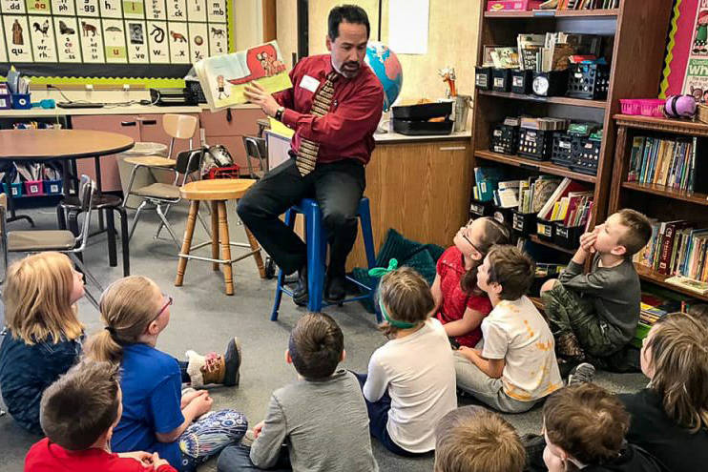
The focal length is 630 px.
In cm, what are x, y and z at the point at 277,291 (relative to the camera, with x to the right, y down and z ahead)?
(-38, 28, 315)

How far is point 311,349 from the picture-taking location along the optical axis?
1693 millimetres

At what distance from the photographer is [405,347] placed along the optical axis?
2018 mm

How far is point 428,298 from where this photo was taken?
6.70ft

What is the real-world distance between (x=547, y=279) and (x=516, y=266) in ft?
3.68

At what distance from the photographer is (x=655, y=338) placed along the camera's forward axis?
1663 millimetres

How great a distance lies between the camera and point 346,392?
5.70ft

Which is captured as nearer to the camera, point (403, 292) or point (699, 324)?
point (699, 324)

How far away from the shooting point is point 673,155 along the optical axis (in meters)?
2.85

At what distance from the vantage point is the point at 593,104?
9.82 feet

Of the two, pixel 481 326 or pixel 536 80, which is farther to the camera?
pixel 536 80

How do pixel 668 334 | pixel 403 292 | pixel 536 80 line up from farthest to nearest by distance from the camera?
1. pixel 536 80
2. pixel 403 292
3. pixel 668 334

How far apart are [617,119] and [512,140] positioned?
743mm

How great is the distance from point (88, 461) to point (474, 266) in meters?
1.74

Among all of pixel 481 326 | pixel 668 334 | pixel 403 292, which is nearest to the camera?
pixel 668 334

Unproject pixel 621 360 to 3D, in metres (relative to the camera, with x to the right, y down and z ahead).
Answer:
(1.18, 0.55, 2.78)

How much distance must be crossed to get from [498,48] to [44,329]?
8.84 feet

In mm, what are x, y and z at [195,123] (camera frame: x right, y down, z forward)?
(-1271, -900, 5031)

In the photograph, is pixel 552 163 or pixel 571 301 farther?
pixel 552 163

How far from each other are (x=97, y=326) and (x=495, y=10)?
2649 mm

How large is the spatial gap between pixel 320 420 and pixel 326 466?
0.12 meters

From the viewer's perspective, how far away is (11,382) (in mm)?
2092

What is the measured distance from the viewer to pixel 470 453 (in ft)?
3.92
